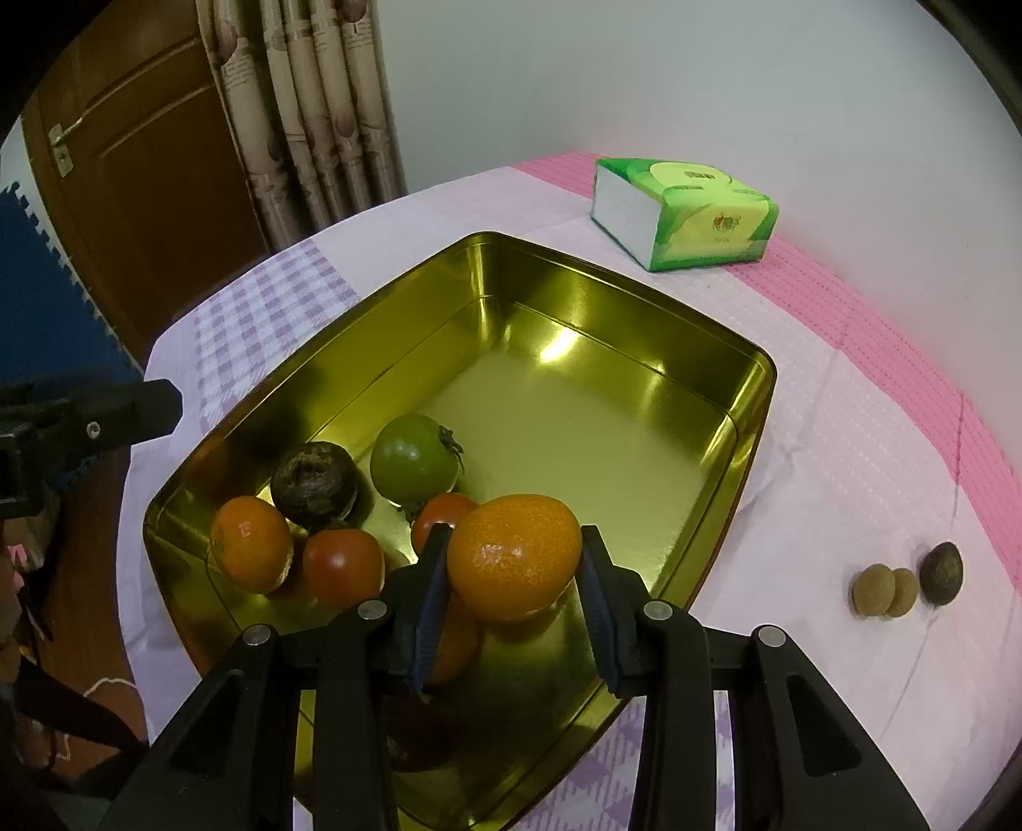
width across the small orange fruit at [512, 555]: 3.8 cm
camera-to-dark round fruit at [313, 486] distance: 14.5 cm
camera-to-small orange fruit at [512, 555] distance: 9.5 cm
